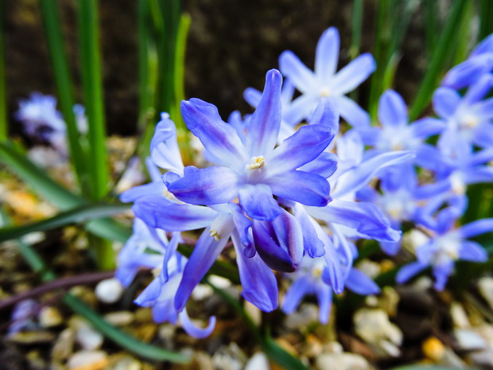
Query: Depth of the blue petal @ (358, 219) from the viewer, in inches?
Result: 4.3 inches or so.
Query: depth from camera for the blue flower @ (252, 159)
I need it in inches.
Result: It's roughly 4.3 inches from the lens.
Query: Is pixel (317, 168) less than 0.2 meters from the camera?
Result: Yes.
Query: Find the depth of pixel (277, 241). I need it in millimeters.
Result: That's 99 millimeters.
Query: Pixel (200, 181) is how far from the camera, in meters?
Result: Somewhere near 0.098 meters.
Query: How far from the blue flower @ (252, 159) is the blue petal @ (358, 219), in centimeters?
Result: I get 2.5 centimeters.
